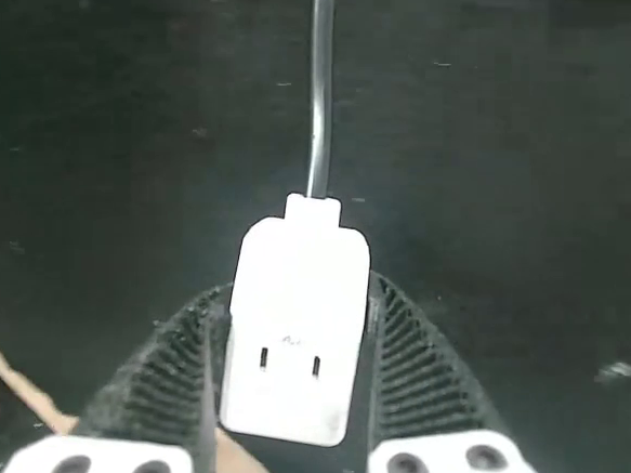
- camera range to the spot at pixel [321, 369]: 117 millimetres
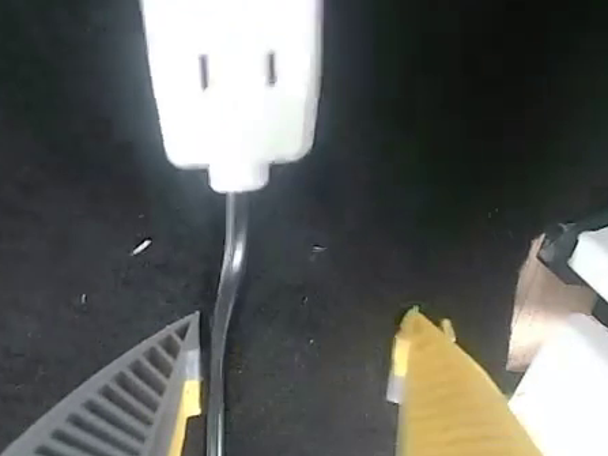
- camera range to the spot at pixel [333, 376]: 178 millimetres
